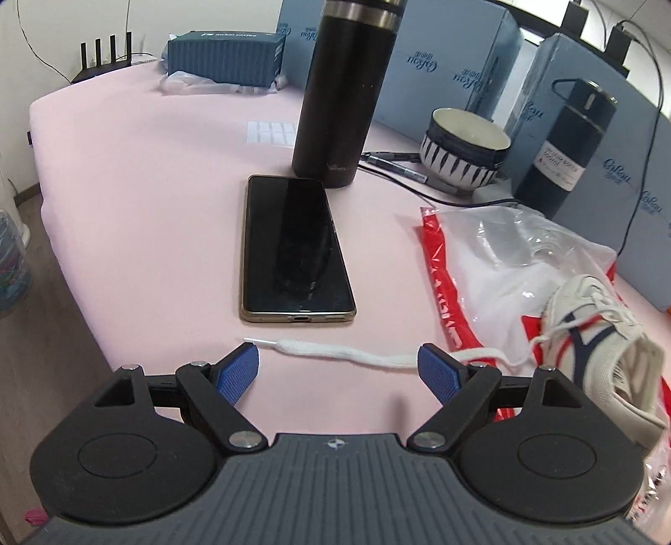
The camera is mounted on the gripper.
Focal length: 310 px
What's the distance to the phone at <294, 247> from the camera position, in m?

0.23 metres.

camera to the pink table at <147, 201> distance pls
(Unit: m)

Close to 0.24 metres.

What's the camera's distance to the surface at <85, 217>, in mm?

I'd say 210 millimetres.

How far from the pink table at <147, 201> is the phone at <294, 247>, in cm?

Around 15 centimetres, point to point.

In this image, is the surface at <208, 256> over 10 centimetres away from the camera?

yes

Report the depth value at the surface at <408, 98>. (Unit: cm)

It's about 47 centimetres away.

